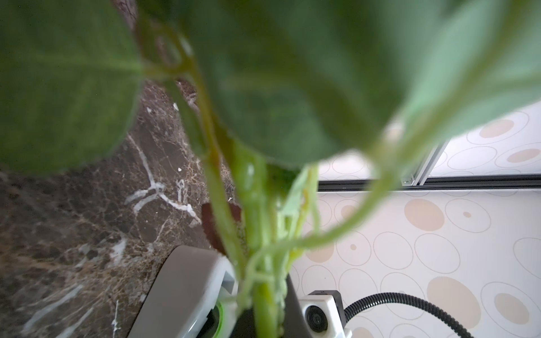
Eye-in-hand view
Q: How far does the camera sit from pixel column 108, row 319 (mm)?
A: 120 mm
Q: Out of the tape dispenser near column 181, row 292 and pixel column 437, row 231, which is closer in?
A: The tape dispenser near column 181, row 292
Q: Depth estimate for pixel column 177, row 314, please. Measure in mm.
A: 131 mm
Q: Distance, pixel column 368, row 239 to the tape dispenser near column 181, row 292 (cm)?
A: 62.7 cm
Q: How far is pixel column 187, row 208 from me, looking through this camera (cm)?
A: 19.2 cm
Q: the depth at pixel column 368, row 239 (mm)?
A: 613 mm
